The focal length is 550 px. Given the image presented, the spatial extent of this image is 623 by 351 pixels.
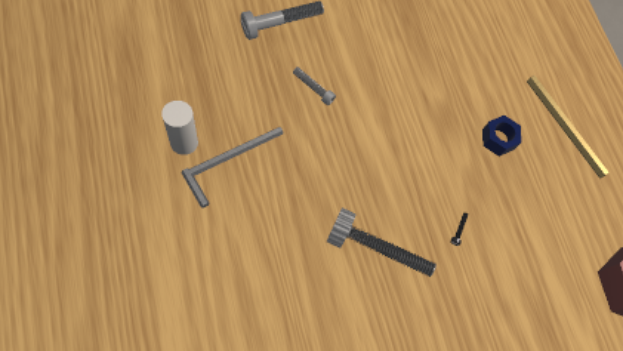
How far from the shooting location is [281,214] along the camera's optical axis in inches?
11.34

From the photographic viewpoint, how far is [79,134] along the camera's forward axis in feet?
0.96

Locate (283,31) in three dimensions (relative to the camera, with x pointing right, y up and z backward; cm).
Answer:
(-1.6, 8.4, -33.2)

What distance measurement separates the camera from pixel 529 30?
1.165ft

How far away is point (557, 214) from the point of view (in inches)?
12.04

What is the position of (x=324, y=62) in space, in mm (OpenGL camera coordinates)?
(8, 66, -327)

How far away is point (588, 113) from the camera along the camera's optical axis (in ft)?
1.10

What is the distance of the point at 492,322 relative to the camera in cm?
27.7

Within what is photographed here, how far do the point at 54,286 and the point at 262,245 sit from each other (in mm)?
97

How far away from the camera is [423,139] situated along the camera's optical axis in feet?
1.03

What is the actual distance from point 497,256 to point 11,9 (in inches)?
11.67

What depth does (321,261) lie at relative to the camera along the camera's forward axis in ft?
0.92

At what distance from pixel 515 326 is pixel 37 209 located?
9.67 inches

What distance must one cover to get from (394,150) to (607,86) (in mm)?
153
